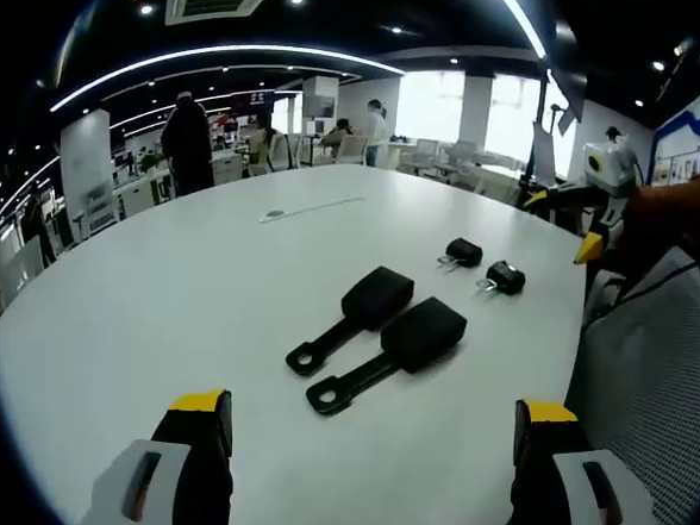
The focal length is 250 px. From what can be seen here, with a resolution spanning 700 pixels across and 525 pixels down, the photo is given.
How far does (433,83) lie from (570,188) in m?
4.793

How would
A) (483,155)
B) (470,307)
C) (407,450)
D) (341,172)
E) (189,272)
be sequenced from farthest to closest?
1. (483,155)
2. (341,172)
3. (189,272)
4. (470,307)
5. (407,450)

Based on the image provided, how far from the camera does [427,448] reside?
14.0 cm

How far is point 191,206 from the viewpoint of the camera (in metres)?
0.606

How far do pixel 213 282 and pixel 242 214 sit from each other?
252 mm

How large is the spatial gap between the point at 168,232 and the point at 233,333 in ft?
1.294

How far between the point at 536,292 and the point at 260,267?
1.317 ft

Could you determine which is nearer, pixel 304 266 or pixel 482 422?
pixel 482 422

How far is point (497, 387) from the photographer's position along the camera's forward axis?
178 mm

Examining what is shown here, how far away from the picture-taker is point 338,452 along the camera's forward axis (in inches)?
5.54

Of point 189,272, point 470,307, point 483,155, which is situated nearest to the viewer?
point 470,307

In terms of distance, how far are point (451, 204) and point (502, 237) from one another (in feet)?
0.637

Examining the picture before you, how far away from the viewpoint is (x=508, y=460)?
118mm

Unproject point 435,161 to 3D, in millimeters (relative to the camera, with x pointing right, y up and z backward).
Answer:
(1248, 1545, -3443)

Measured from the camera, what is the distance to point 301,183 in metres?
0.736

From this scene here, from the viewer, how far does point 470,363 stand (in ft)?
0.668

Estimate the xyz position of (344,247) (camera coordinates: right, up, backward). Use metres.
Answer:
(-0.008, 0.024, -0.390)

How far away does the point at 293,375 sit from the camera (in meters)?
0.198

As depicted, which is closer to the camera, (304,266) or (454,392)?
(454,392)

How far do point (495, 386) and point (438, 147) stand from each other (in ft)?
12.895

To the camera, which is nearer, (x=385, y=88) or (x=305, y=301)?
(x=305, y=301)

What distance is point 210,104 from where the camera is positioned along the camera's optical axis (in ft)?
15.285

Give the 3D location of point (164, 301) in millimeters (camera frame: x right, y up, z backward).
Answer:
(-251, -47, -272)
